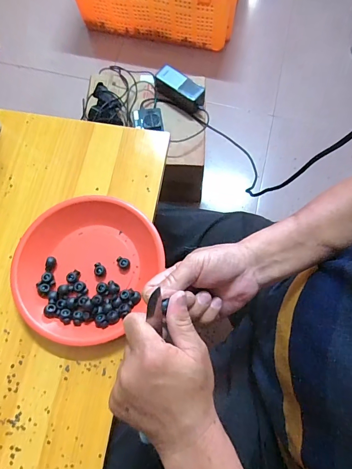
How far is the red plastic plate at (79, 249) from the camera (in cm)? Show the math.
Opposite edges: (10, 268), (164, 268)
Actual size: about 20.8 cm
Size in pixels = 164 - 10 = 154 px
Focal length: about 320 px
Depth = focal length * actual size / size in pixels = 320 * 20.8 / 154 = 43.2 cm
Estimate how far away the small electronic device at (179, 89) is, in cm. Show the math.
Opposite edges: (155, 74), (203, 105)
Actual size: about 14.8 cm
Size in pixels = sqrt((203 - 155)^2 + (105 - 74)^2) = 57 px
Depth = focal length * actual size / size in pixels = 320 * 14.8 / 57 = 83.1 cm
